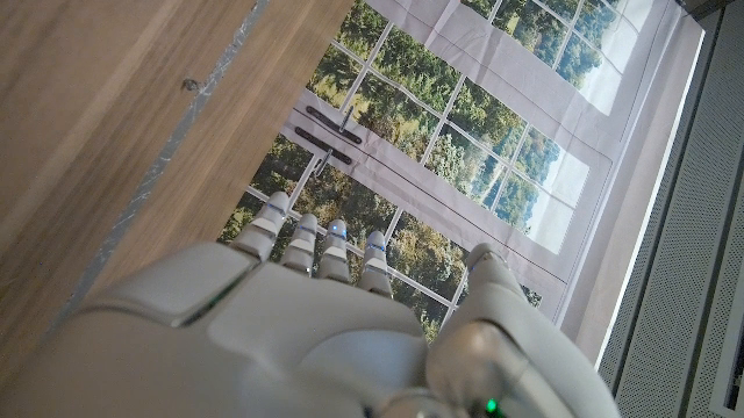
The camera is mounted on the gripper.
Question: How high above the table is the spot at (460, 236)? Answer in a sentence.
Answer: It's 16.8 in up.

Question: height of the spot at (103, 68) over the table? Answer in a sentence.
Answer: Its height is 0.0 in.

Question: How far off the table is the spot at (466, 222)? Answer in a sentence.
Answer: Its height is 16.8 in.

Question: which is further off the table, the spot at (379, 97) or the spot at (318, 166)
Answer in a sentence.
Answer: The spot at (379, 97) is higher.

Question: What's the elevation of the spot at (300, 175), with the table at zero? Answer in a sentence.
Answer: It's 2.8 in up.

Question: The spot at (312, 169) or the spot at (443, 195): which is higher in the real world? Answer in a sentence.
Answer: It's the spot at (443, 195).

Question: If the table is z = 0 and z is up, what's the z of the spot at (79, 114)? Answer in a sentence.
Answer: It's 0.0 in up.

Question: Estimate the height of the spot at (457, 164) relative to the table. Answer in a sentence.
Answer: It's 13.8 in up.

